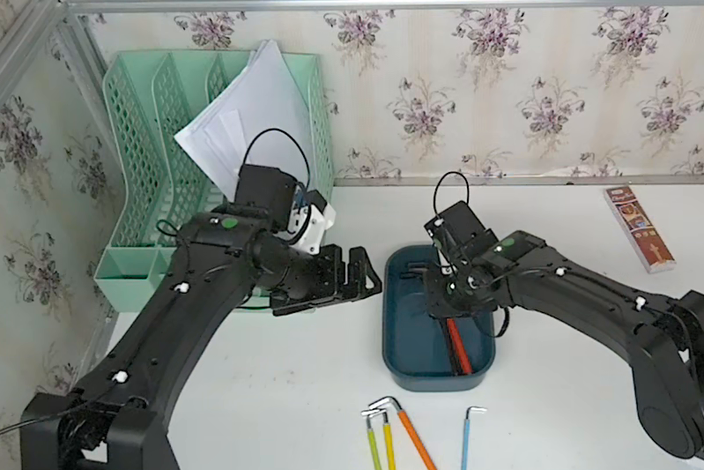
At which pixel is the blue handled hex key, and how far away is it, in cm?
(466, 423), 92.5 cm
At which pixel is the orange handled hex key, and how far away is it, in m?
(406, 421), 0.922 m
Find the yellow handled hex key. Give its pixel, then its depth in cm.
(391, 458), 88.8 cm
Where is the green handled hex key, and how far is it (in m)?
(366, 416), 0.928 m
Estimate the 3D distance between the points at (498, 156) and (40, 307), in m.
0.81
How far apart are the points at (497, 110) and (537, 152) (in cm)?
12.4
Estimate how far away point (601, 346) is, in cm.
63.9
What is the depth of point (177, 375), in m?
0.51
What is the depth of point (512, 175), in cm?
127.7
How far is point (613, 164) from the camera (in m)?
1.27
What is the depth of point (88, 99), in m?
1.07
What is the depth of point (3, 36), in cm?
85.7
